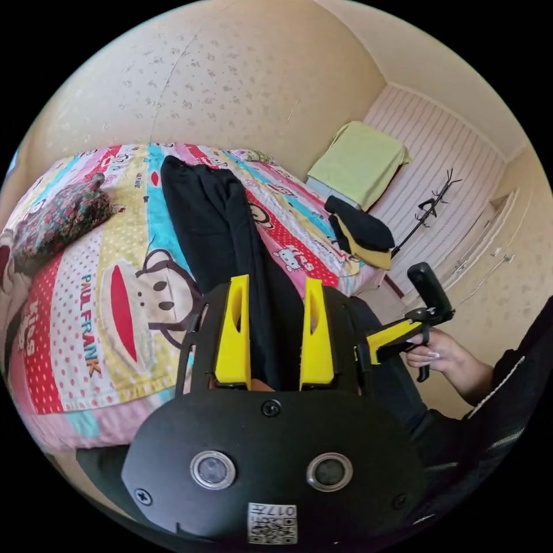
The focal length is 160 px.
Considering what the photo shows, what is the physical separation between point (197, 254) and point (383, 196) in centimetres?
280.8

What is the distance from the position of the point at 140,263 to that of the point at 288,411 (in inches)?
13.94

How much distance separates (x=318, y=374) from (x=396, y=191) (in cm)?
290.3

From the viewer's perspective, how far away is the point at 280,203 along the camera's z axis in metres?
0.79

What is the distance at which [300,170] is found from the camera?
2088 mm

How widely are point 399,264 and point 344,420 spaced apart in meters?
2.97

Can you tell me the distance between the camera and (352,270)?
23.31 inches

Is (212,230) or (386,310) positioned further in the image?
(386,310)

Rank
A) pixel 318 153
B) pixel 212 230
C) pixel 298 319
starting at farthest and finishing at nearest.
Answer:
1. pixel 318 153
2. pixel 212 230
3. pixel 298 319

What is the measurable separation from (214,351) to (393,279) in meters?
3.06

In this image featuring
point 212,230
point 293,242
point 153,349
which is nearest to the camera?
point 153,349

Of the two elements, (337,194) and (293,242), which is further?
(337,194)

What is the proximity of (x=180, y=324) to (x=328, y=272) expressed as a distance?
0.42 m

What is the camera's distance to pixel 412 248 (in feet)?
6.56

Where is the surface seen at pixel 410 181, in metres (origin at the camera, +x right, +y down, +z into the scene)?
(1.954, -1.493, 1.643)

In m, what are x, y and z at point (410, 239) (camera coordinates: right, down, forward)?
(2.039, -0.666, 1.972)

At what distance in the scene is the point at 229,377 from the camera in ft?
0.20

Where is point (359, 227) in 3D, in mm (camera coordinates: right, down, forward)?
(373, -252, 671)

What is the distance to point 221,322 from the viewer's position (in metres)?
0.08

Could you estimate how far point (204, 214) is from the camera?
42.9 cm

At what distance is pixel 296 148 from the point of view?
1740mm

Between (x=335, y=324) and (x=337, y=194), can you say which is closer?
(x=335, y=324)

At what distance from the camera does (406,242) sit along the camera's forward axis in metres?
2.03
